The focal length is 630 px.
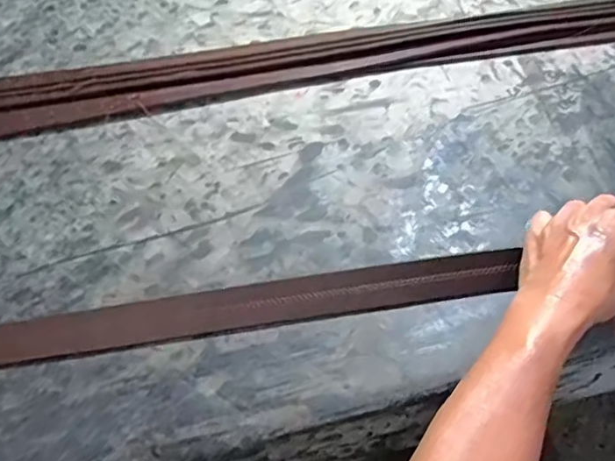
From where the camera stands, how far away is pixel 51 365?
0.524 m

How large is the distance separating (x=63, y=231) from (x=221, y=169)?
14.5 centimetres

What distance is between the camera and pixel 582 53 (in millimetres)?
608

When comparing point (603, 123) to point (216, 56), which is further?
point (216, 56)

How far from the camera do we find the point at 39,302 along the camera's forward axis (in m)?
0.558

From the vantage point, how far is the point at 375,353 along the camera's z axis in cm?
48.7

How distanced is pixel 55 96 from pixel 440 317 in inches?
17.49

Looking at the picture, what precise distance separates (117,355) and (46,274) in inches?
4.18

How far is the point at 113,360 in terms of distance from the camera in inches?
20.39

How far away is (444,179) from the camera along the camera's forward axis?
558mm

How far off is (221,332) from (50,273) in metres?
0.164

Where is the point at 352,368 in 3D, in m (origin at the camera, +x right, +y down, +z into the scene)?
(0.035, 0.105, 0.480)

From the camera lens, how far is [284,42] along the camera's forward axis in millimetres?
690

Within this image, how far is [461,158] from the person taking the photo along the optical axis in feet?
1.855

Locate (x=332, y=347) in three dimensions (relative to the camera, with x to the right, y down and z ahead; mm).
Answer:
(21, 91, 492)

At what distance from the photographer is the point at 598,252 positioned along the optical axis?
40.5 cm

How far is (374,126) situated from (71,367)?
330 millimetres

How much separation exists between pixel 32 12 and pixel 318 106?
0.365m

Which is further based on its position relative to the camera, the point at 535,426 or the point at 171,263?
the point at 171,263

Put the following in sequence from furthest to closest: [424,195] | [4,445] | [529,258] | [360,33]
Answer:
[360,33] > [424,195] > [4,445] > [529,258]

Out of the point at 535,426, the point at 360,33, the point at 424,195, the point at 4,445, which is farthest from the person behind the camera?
the point at 360,33

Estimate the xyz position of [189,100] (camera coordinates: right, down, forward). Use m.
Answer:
(-0.114, -0.129, 0.655)

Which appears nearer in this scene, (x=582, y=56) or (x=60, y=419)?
(x=60, y=419)
